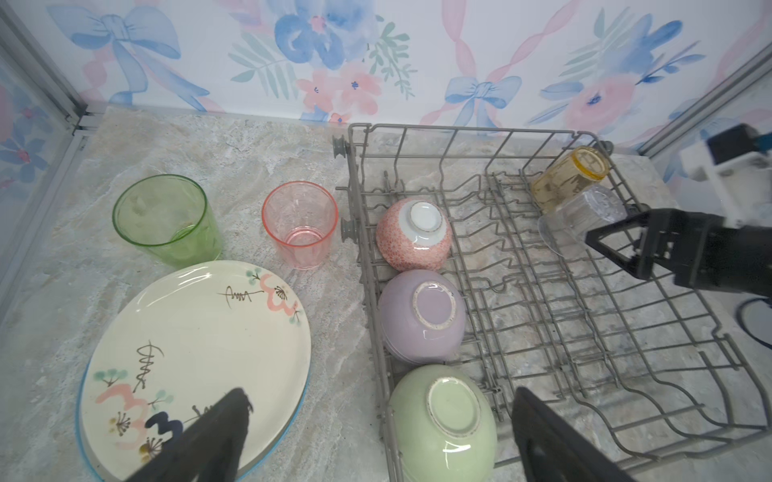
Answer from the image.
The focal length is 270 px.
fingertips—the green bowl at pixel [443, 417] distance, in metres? Approximately 0.187 metres.
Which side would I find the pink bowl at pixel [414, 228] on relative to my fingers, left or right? Right, that's it.
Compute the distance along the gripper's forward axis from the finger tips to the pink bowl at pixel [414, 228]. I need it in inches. I'd say 10.5 inches.
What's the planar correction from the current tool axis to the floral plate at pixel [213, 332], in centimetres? You'd move 17.9 centimetres left and 12.2 centimetres down.
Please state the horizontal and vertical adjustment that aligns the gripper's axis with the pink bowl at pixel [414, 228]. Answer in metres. The gripper should go 0.050 metres right and 0.050 metres down.
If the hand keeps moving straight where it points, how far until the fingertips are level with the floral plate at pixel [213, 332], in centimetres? 16.6 centimetres or so.
